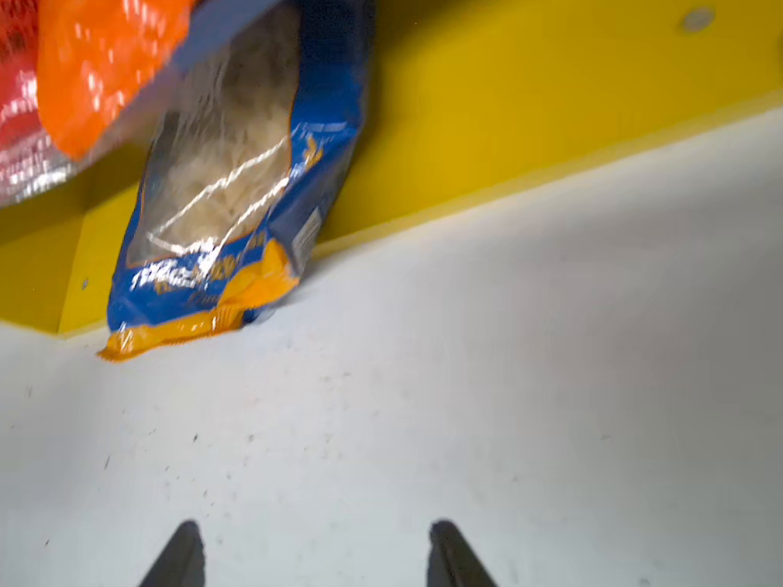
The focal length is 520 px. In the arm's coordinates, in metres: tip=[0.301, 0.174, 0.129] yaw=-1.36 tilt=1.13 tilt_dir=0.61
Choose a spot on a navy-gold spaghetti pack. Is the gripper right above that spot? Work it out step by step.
Navy-gold spaghetti pack: at (253, 146)
Where the gripper would land: (537, 553)
Gap right in the image: about -0.085 m
Gap up in the image: about 0.168 m
Image right, in the arm's axes = (cos(yaw), sin(yaw)) = (cos(-1.36), sin(-1.36)) = (0.209, -0.978)
Image up, in the arm's axes = (-sin(yaw), cos(yaw)) = (0.978, 0.209)
Move = gap right * image right + gap up * image up = -0.085 * (0.209, -0.978) + 0.168 * (0.978, 0.209) = (0.147, 0.118) m
Goal = tip + move = (0.301, 0.174) + (0.147, 0.118) = (0.448, 0.292) m
Length of the move = sqrt(0.147^2 + 0.118^2) = 0.189 m
Lined up (within 0.02 m)? 0.189 >= 0.02, so no
